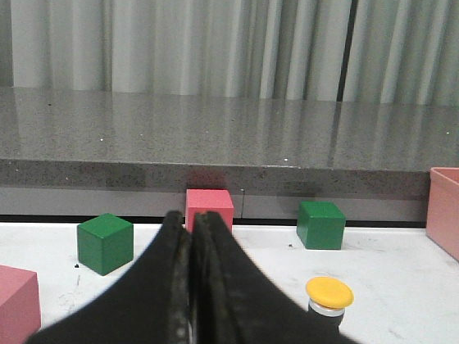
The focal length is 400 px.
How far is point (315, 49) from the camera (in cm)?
120.5
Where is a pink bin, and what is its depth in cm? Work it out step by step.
Position in the image: (443, 205)
Endpoints: (442, 168), (442, 247)
Apparent size = 247 - 168 = 79 px
Actual size ~ 11.1 cm
Distance from the camera = focal length * actual size / apparent size = 400 * 11.1 / 79 = 56.2 cm
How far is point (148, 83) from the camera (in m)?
1.191
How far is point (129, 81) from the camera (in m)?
1.157
